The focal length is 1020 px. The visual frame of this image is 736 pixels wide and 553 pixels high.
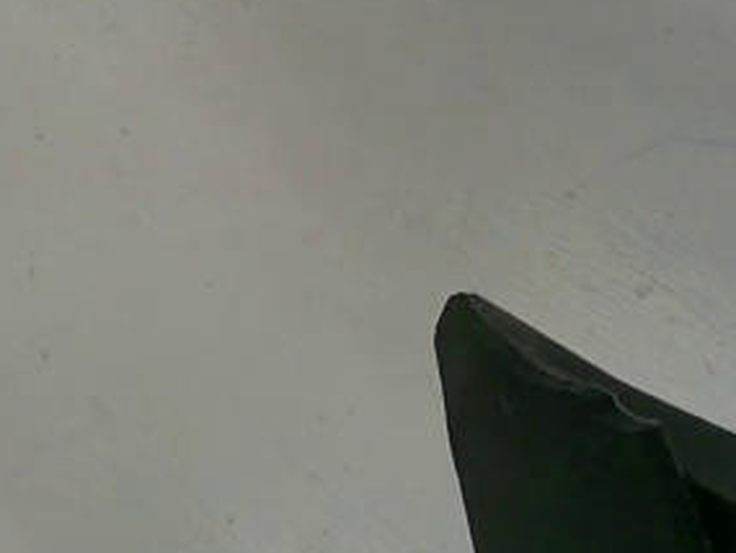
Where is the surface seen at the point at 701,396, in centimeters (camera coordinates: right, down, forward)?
(10.5, 3.8, 35.1)

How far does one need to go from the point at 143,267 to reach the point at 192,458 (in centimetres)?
7.4

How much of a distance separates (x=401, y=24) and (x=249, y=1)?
61mm

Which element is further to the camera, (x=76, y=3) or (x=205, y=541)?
(x=76, y=3)

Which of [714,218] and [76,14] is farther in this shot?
[76,14]

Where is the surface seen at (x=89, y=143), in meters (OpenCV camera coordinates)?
(-0.112, -0.053, 0.394)

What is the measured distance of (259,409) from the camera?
0.370m

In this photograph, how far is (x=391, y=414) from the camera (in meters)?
0.363

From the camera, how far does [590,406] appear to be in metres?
0.104

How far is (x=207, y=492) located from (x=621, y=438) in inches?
11.44

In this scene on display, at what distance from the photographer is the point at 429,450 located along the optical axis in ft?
1.180

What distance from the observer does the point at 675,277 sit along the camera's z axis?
1.170 feet

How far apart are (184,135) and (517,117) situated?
0.125m

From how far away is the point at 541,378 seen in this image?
11.3cm

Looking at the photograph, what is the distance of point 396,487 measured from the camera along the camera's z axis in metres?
0.360

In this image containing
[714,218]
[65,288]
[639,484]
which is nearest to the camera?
[639,484]

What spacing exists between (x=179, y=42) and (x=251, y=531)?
0.189 m

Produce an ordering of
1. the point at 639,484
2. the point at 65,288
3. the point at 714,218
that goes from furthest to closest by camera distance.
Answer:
the point at 65,288, the point at 714,218, the point at 639,484

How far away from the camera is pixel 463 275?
366 millimetres

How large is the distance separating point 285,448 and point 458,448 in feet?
0.739

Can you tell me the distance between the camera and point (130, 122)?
0.393 m

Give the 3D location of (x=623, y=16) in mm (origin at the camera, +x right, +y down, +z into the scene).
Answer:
(89, -92, 371)

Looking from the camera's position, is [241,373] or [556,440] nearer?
[556,440]
